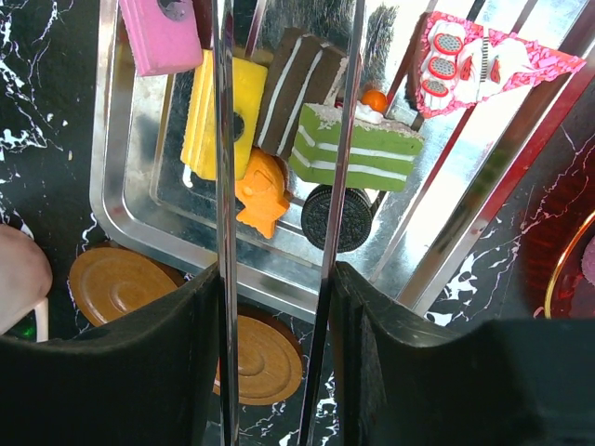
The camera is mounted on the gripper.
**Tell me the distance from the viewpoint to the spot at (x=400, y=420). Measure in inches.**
Roughly 2.4in from the viewpoint.

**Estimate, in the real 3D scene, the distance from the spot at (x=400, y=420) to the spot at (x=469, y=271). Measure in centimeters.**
21.4cm or so.

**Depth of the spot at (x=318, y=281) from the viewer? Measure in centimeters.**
27.6cm from the camera.

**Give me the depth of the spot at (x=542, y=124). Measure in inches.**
Looks like 7.6in.

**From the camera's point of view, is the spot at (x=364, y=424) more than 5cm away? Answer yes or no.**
Yes

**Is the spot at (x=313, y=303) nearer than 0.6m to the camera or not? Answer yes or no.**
Yes

